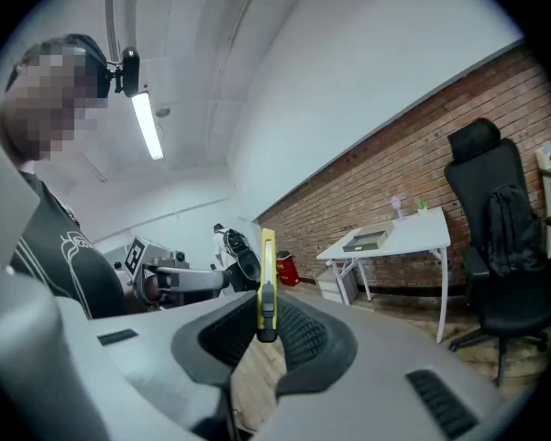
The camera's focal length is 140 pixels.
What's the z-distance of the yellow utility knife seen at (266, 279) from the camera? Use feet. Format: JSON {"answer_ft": 0.4}
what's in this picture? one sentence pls A wrist or gripper camera view of a yellow utility knife held between two dark gripper pads, in a room with a white desk, a black office chair and a couple of people.
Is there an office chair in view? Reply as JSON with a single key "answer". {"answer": "yes"}
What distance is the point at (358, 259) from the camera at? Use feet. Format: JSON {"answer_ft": 3.8}
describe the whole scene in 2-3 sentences It's an indoor room with white upper walls, a brick-patterned lower wall and a wood-look floor. A person in a dark top with headgear is close on the left, and another person with a backpack stands further back. On the right there's a white table and a black high-backed chair with a black bag on it, and the gripper in front holds a yellow cutter.
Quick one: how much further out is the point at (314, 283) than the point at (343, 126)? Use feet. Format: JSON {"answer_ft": 3.5}
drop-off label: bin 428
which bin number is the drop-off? Bin 428
